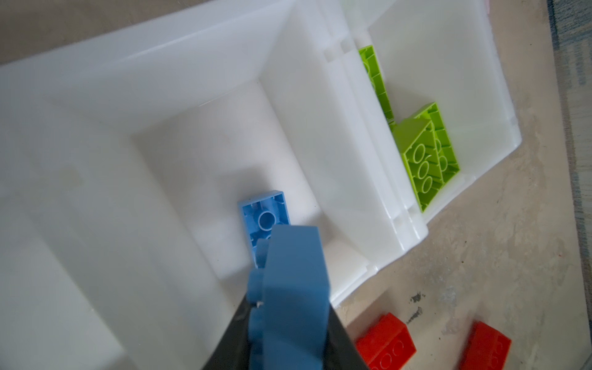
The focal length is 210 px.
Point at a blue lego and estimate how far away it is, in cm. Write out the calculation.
Pixel: (264, 211)
Edges: (245, 231), (289, 220)
Size in the image = sqrt((289 - 245)**2 + (231 - 220)**2) = 45 px
Real size ~ 3.2 cm
Distance = focal length * real size / size in the image = 210 * 3.2 / 45 = 14.9 cm
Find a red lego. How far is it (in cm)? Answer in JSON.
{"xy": [488, 346], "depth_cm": 24.0}
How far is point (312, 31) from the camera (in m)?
0.095
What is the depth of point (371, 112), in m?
0.106
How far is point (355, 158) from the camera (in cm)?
10.8
